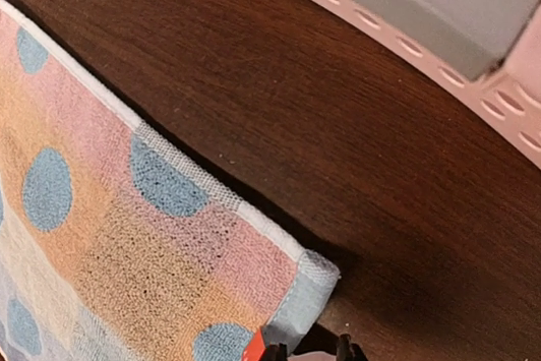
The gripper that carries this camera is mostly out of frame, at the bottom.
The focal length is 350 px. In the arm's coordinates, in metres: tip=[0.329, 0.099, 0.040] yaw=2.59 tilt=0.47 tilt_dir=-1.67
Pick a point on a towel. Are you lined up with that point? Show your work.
Towel: at (131, 276)
Going straight down, the gripper lands at: (330, 319)
Offset right in the image ~ -0.092 m
Offset up in the image ~ 0.009 m
Image right, in the arm's axes = (cos(yaw), sin(yaw)) = (cos(2.59), sin(2.59)) = (-0.852, 0.524)
Image up, in the arm's axes = (-sin(yaw), cos(yaw)) = (-0.524, -0.852)
Move = offset right * image right + offset up * image up = -0.092 * (-0.852, 0.524) + 0.009 * (-0.524, -0.852) = (0.074, -0.056) m
Goal = tip + move = (0.329, 0.099) + (0.074, -0.056) = (0.403, 0.043) m
Distance to move = sqrt(0.074**2 + (-0.056)**2) = 0.093 m
Lined up (within 0.02 m)? 0.093 >= 0.02, so no
